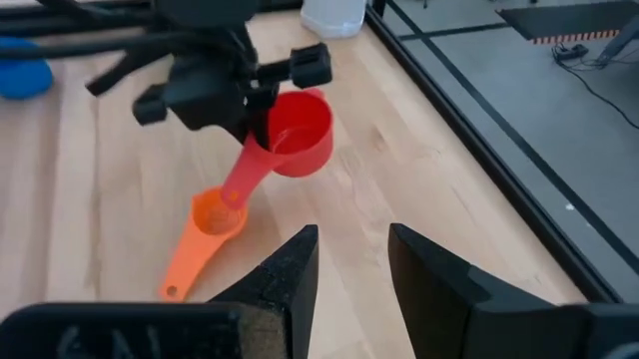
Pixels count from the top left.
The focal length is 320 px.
Which side would I find the red cup on relative to my fingers, left or right? Answer: left
What is the remaining forward travel for the fingers to reach the red cup? [centimetres] Digits only. Answer: 19.2
